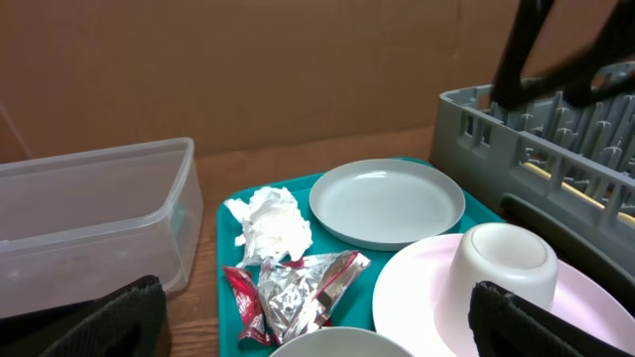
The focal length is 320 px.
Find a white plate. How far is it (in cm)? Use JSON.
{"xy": [387, 201], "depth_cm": 41.9}
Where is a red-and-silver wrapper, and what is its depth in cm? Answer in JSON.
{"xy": [303, 286], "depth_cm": 27.5}
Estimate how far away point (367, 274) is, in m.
0.320
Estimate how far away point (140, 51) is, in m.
0.521
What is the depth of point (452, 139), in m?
0.464
